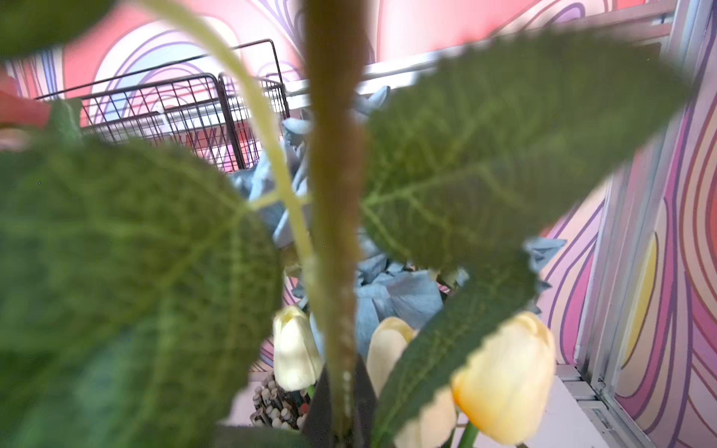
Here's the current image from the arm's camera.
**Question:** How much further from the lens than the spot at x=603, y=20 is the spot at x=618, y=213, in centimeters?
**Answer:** approximately 7.5 cm

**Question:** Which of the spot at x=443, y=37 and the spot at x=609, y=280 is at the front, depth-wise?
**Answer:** the spot at x=443, y=37

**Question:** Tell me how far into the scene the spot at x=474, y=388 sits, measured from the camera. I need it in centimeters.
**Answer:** approximately 9.2 cm

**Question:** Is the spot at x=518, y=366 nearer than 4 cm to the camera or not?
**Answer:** no

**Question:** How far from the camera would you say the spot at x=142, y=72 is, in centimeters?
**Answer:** approximately 38.1 cm

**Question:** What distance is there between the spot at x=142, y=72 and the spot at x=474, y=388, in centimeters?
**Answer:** approximately 53.3 cm

